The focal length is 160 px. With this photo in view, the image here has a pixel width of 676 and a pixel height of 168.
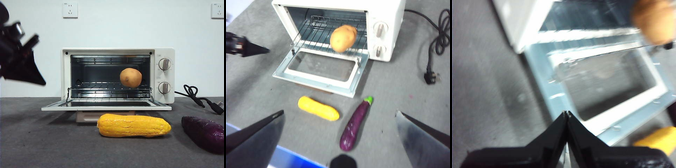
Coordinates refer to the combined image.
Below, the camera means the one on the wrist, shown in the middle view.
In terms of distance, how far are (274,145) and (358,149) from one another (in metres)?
0.322

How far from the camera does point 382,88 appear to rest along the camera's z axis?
18.83 inches

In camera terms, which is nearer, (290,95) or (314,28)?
(290,95)

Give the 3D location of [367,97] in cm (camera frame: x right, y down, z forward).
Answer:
(7.9, 4.2, 47.0)

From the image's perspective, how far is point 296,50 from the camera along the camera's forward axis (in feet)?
2.053

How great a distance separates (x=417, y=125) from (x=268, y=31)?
77.5 cm

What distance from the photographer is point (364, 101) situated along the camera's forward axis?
438 mm

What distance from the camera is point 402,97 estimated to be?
45.2cm

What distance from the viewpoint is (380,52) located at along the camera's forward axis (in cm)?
46.5

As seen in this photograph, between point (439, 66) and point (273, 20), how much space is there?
2.406ft

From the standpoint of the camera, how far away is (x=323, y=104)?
0.482 m

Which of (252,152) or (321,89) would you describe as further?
(321,89)

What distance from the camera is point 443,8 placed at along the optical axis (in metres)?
0.620

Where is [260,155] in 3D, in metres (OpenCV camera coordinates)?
(-0.048, 0.044, 0.096)

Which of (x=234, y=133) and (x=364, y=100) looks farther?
(x=364, y=100)

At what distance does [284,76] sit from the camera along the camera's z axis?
1.716ft

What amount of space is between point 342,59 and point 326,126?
0.808ft
